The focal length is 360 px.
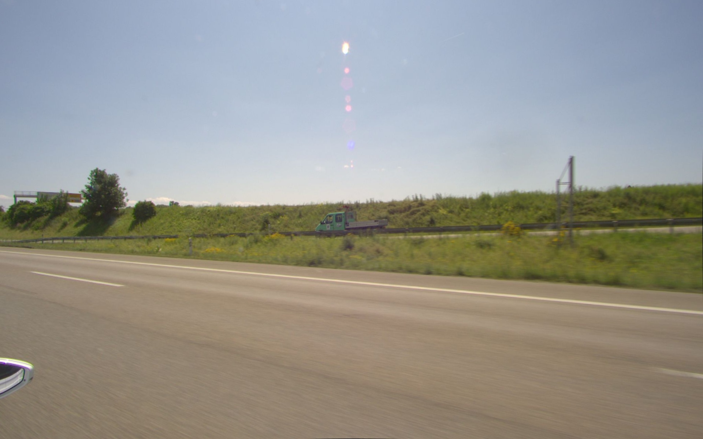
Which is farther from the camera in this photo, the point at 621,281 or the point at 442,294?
the point at 621,281

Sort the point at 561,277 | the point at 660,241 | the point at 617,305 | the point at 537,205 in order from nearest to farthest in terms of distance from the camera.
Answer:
the point at 617,305, the point at 561,277, the point at 660,241, the point at 537,205

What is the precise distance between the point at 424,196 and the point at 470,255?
21.3 meters

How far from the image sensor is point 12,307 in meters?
6.93

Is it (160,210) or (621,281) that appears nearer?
(621,281)

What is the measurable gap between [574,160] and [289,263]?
42.7 ft

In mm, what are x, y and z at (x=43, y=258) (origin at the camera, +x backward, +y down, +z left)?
(-18557, 1619, 15905)

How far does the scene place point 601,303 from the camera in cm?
738

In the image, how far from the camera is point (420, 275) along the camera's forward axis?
12.0 m

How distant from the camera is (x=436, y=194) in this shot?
118 feet

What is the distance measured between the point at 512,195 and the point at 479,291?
87.8ft

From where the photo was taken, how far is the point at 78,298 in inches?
311

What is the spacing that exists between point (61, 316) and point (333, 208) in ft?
114

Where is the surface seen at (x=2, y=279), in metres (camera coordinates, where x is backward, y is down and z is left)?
(-10.72, 1.54, 10.41)

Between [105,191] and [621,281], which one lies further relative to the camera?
[105,191]

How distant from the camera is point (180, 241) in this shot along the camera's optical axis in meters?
24.5

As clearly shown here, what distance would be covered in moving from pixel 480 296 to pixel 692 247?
1144cm

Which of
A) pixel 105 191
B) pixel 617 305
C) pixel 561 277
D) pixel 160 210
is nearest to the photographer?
pixel 617 305

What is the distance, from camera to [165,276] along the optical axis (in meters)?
11.6

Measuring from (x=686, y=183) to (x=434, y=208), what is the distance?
62.7ft

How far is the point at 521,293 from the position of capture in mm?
8707

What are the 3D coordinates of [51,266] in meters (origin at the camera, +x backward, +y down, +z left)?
(-14.82, 1.60, 12.38)

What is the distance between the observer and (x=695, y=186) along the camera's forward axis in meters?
26.1
